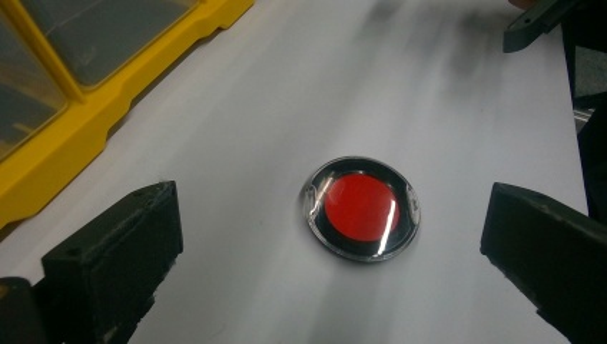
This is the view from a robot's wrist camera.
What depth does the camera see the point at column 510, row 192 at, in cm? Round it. 8
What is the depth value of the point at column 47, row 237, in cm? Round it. 16
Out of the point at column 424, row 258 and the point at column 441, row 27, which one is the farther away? point at column 441, row 27
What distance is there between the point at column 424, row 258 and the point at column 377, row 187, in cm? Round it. 4
